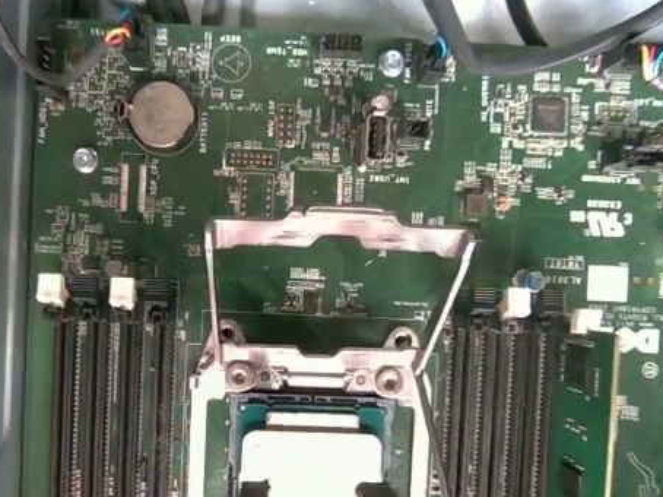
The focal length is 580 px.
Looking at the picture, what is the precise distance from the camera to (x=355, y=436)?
176 mm

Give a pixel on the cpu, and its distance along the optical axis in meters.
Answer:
(311,474), 0.171 meters

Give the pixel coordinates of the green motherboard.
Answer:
[298,145]

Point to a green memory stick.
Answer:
(577, 440)

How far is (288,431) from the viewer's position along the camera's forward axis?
0.574 ft

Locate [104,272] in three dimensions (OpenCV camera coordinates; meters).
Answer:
(-0.072, 0.008, 0.178)

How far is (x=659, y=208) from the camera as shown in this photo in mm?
200

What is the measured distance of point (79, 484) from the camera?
0.566 feet

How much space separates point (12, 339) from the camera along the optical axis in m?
0.168

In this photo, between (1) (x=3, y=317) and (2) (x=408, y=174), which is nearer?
(1) (x=3, y=317)

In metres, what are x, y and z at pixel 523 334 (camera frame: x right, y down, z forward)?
(0.061, 0.027, 0.188)

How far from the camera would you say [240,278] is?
18.3 cm

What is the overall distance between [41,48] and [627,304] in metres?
0.203

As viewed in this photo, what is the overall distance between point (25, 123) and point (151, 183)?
4.3 cm

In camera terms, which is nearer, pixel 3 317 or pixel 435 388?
pixel 3 317

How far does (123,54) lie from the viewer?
0.182 m

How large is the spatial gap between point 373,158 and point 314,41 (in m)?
0.045

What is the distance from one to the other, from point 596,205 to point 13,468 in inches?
8.11

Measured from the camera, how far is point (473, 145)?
19.4 centimetres
